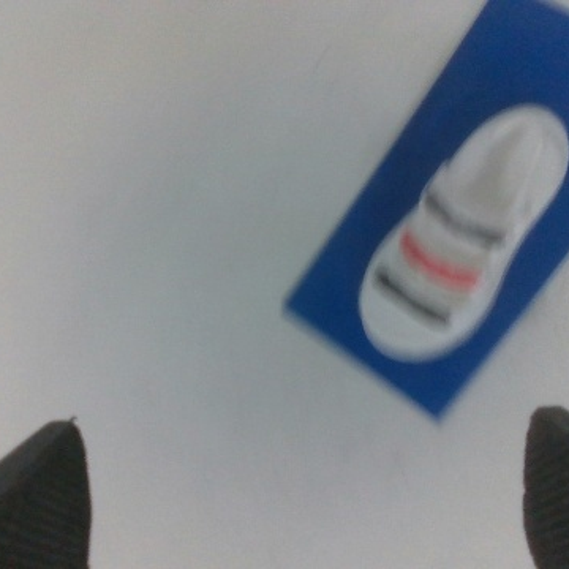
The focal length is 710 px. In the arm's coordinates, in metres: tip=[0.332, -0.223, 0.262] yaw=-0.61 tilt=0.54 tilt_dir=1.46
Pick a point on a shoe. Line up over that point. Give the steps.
Shoe: at (465, 237)
Going straight down, the gripper lands at: (434, 381)
Gap right in the picture: about 0.019 m
Gap up in the picture: about 0.061 m
Picture right, in the arm's axes = (cos(yaw), sin(yaw)) = (cos(-0.61), sin(-0.61)) = (0.820, -0.573)
Picture up, in the arm's axes = (-sin(yaw), cos(yaw)) = (0.573, 0.820)
Move = gap right * picture right + gap up * picture up = 0.019 * (0.820, -0.573) + 0.061 * (0.573, 0.820) = (0.051, 0.039) m
New position = tip + move = (0.332, -0.223) + (0.051, 0.039) = (0.383, -0.184) m
Length of the move = sqrt(0.051^2 + 0.039^2) = 0.064 m
Lined up before the move (within 0.02 m)? 0.064 >= 0.02, so no
